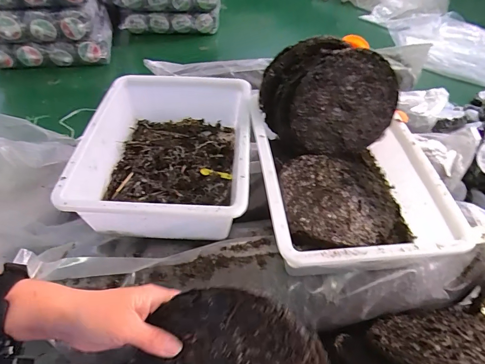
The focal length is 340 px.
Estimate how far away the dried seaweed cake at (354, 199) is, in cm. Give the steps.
Edge pixels: (282, 165), (414, 237)
True size ≈ 26.3 cm
Apparent size = √((414 − 282)² + (237 − 165)²) = 150 px
Distance = focal length × true size ÷ apparent size = 340 × 26.3 ÷ 150 = 59.6 cm
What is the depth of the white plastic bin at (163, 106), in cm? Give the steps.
Edge pixels: (50, 195), (249, 194)
True size ≈ 36.3 cm
Apparent size = √((249 − 50)² + (195 − 194)²) = 199 px
Distance = focal length × true size ÷ apparent size = 340 × 36.3 ÷ 199 = 62.0 cm
